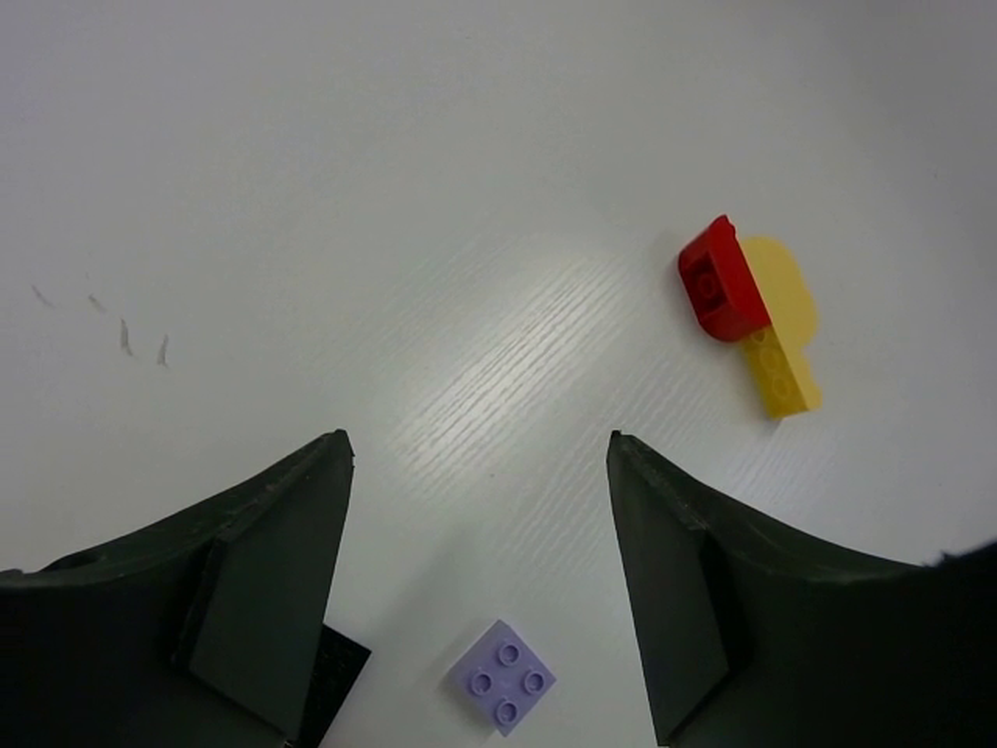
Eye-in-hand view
From the wrist camera's view, on which side of the gripper, right or left, could another object sit while sharing the yellow lego near (773, 349)'s side? Answer in JSON.
=> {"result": "right"}
After rotating the image a quarter turn to the right, would the square purple lego near (500, 677) sit below or above the yellow lego near (773, 349)? Answer in JSON.
=> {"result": "above"}
